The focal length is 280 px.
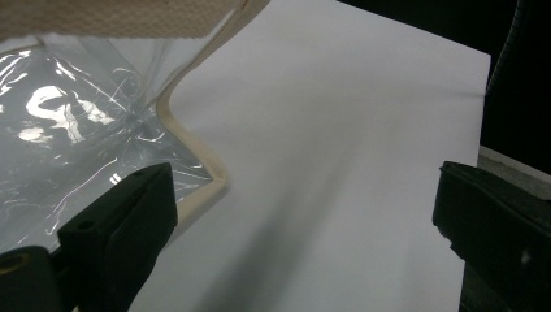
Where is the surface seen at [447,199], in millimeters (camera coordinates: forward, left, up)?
(86, -53, -13)

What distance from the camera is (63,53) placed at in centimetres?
26.2

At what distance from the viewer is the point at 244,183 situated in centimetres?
19.2

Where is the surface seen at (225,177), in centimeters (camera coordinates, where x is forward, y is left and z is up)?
(18.7, 3.3, -1.4)

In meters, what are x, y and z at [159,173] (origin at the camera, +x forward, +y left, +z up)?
(0.079, 0.033, -0.005)

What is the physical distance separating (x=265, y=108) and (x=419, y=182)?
14.4 centimetres

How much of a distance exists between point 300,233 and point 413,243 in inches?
2.99

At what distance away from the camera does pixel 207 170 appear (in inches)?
7.22

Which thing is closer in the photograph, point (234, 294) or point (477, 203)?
point (477, 203)

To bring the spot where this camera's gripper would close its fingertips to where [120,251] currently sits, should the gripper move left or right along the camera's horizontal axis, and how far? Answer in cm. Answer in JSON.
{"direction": "left", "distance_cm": 4.3}

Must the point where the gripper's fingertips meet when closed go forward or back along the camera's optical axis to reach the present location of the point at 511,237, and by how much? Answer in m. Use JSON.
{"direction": "back", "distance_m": 0.047}

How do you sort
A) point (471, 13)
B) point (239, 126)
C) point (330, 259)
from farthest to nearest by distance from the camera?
1. point (471, 13)
2. point (239, 126)
3. point (330, 259)

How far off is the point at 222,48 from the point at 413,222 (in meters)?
0.269

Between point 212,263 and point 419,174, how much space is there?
17.8 centimetres

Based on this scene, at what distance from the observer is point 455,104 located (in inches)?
13.20

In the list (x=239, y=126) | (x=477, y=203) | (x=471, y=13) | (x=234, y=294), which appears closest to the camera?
(x=477, y=203)

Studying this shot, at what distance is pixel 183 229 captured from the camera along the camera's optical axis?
0.521ft

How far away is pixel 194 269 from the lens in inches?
5.71

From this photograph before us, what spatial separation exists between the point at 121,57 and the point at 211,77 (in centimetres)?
9.0

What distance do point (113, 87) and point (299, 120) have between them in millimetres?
163

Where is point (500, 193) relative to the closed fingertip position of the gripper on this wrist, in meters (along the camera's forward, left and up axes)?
(-0.041, -0.049, -0.002)

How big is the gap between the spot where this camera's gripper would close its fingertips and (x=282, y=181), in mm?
87

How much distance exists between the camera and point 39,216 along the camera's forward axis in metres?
0.149

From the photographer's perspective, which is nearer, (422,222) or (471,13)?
(422,222)

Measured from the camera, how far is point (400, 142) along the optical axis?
260 millimetres

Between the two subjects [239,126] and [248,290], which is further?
[239,126]

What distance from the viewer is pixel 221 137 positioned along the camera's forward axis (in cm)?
22.1
